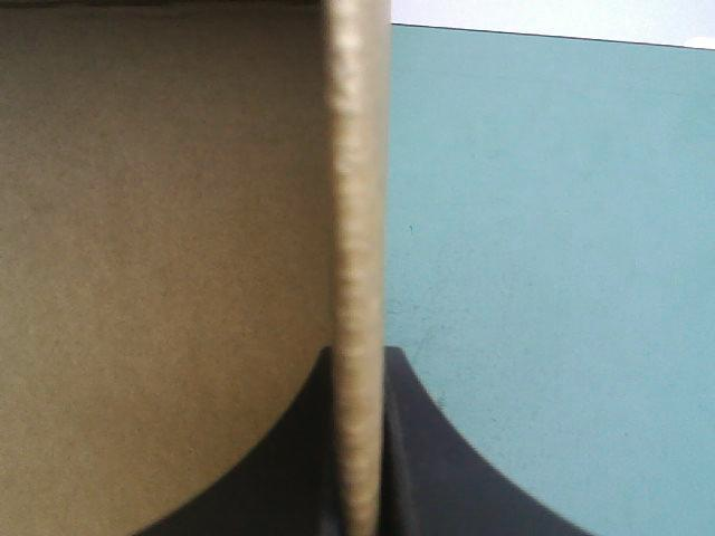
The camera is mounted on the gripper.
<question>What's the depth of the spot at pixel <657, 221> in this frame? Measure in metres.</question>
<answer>0.454 m</answer>
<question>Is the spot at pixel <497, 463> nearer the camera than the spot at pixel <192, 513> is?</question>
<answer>no</answer>
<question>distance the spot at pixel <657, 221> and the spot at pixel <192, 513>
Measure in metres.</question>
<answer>0.474 m</answer>
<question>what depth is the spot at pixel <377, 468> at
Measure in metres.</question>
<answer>0.081 m</answer>
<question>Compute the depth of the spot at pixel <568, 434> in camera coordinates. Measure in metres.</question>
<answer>0.400 m</answer>
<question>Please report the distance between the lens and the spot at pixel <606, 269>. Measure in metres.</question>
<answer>0.442 m</answer>
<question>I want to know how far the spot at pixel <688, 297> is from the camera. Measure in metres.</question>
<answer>0.430 m</answer>
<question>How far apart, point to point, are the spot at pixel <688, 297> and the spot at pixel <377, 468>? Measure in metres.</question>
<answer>0.431 m</answer>
